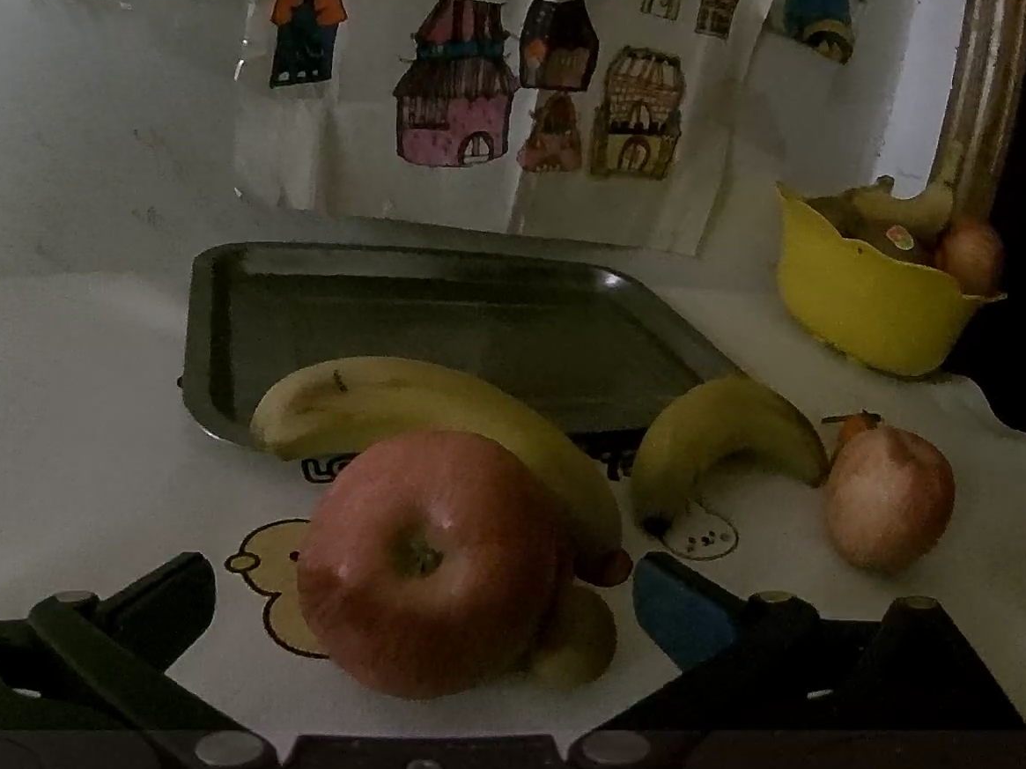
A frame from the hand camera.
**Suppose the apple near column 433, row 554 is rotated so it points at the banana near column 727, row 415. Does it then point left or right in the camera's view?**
right

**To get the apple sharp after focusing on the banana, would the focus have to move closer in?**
yes

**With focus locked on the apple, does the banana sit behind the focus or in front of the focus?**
behind the focus

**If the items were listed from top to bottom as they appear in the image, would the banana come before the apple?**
yes

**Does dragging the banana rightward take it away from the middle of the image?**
yes

